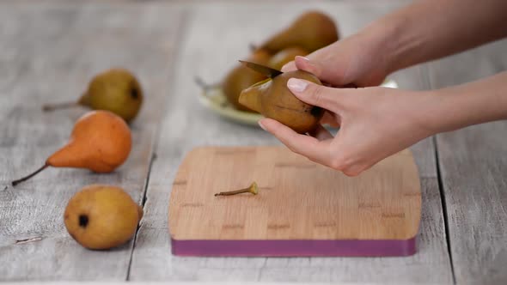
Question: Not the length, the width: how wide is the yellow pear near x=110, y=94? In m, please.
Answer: 0.05 m

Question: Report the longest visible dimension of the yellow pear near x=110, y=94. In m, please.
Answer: 0.12 m

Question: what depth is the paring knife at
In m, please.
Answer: 1.21 m

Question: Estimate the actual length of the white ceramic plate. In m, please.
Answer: 0.25 m

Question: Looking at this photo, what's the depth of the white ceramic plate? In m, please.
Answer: 1.46 m

